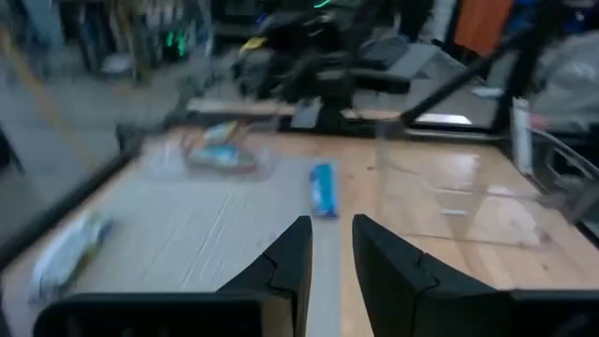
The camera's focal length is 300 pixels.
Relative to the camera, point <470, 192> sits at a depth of 49.8 cm.
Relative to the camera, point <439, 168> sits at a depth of 56.4 cm.
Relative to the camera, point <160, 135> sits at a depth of 65.8 cm.
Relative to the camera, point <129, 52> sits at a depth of 340.1 cm.
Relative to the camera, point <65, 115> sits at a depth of 289.4 cm.
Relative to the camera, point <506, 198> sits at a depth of 48.3 cm.
